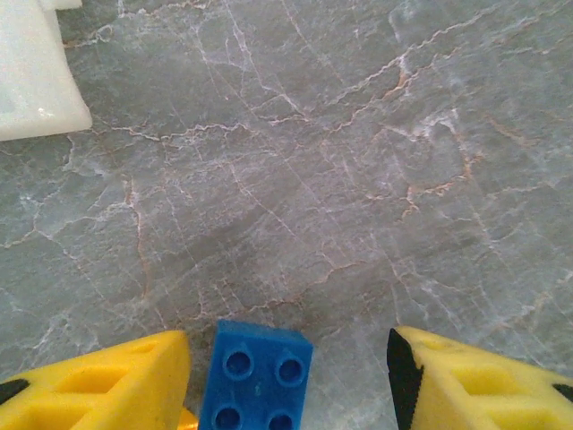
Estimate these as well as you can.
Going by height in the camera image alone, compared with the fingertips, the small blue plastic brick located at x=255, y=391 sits lower.
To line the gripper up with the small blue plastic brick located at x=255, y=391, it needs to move 1 centimeter left.
